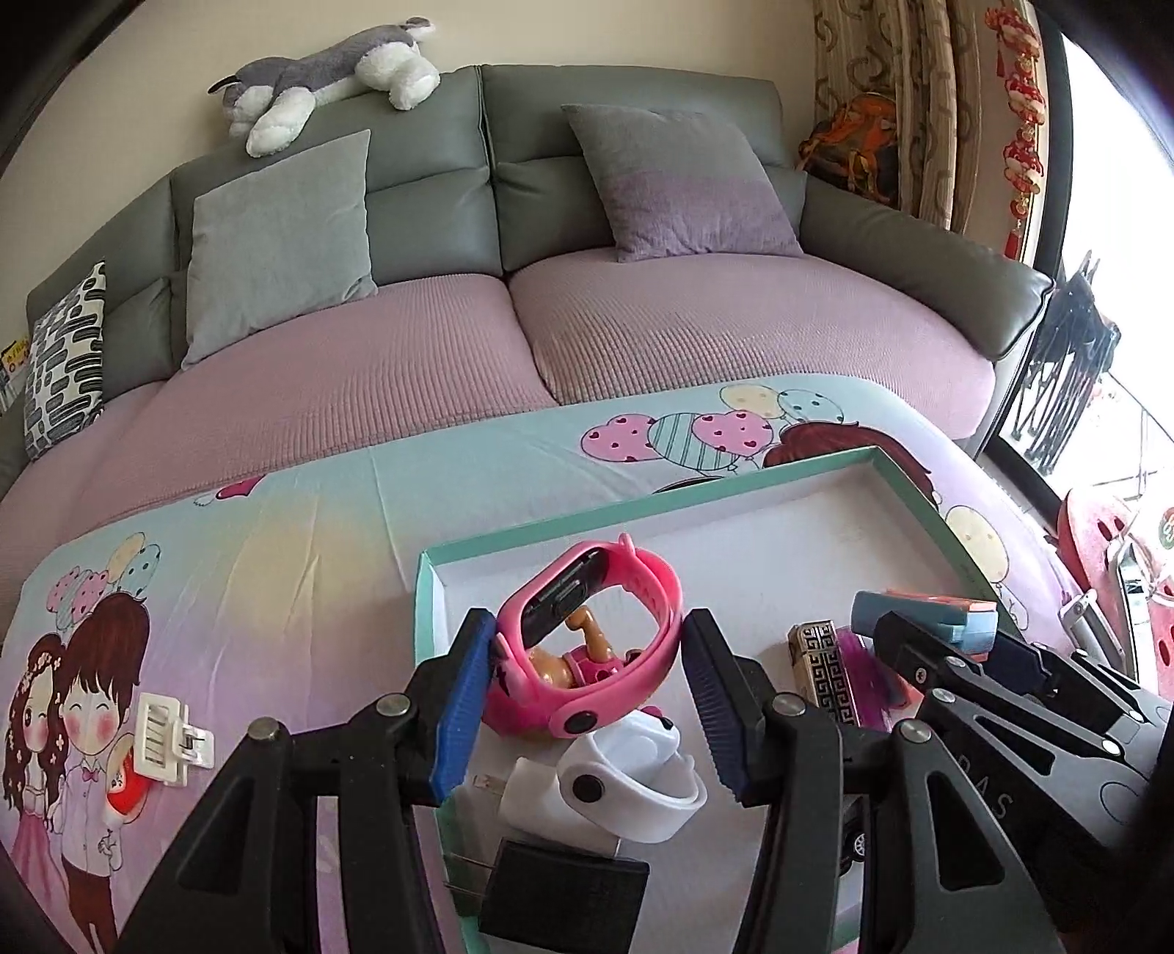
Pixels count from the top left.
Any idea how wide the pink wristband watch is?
4.8 cm
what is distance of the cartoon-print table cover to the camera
22.6 cm
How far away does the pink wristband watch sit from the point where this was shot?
12.4 cm
